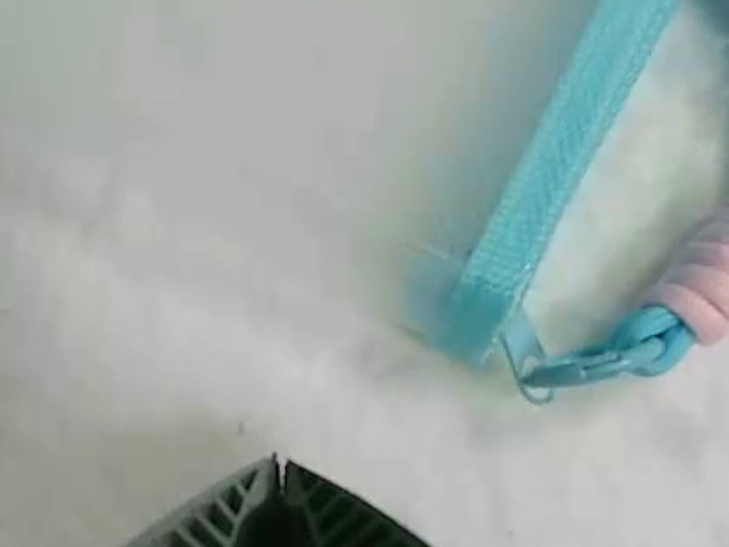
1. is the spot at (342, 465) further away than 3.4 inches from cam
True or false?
true
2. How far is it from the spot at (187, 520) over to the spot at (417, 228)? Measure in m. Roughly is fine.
That's roughly 0.09 meters.
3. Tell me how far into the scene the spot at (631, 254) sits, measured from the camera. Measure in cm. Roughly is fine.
18 centimeters from the camera.
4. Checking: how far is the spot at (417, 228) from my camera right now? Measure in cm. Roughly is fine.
18 centimeters or so.
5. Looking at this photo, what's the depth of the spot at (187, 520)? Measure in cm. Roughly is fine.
Estimated at 11 centimeters.
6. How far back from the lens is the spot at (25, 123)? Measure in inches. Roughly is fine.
The spot at (25, 123) sits about 7 inches away.
